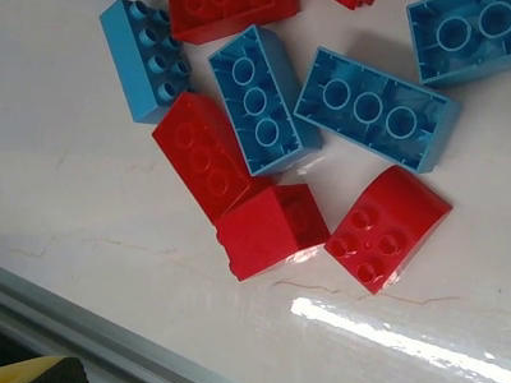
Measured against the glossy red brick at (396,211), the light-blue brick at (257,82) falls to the left in the image.
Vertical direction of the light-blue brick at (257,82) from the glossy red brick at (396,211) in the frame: up
